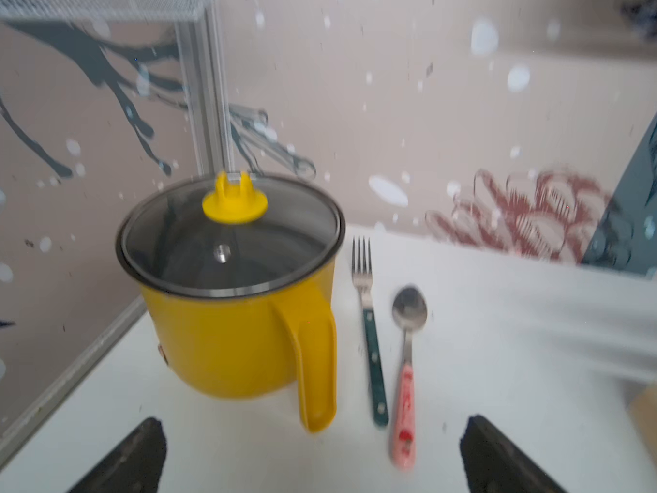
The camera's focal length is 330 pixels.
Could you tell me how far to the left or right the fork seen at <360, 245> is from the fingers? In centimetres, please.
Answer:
6.8 cm to the right.
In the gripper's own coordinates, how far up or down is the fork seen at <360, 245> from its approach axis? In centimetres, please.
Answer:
11.6 cm down.
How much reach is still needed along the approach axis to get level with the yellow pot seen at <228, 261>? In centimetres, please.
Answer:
12.1 cm.
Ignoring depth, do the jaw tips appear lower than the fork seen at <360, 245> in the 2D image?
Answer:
Yes.
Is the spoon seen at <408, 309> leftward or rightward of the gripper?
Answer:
Right.
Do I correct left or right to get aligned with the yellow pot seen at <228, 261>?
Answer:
Left.
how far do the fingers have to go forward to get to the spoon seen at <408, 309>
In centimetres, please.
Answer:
21.4 cm.
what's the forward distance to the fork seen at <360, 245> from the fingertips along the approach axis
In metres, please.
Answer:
0.343 m.
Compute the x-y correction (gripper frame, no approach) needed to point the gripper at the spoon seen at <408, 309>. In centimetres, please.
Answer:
10.2 cm to the right, 12.1 cm down.
